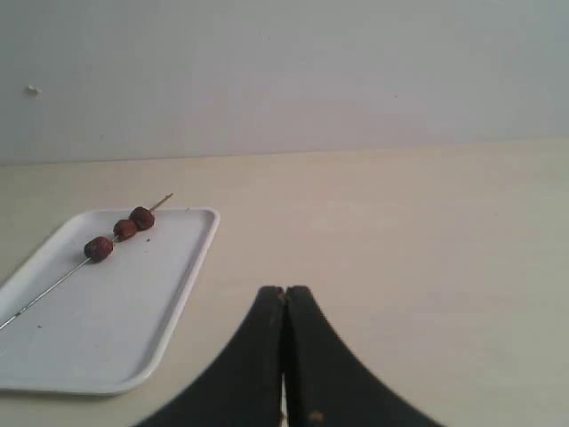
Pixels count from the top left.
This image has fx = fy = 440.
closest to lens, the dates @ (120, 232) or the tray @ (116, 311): the tray
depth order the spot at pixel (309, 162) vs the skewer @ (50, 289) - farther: the spot at pixel (309, 162)
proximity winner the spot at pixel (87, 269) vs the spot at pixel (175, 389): the spot at pixel (175, 389)
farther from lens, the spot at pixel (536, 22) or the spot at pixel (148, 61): the spot at pixel (148, 61)
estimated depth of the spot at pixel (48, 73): 0.671 m
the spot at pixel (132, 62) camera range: 0.645 m
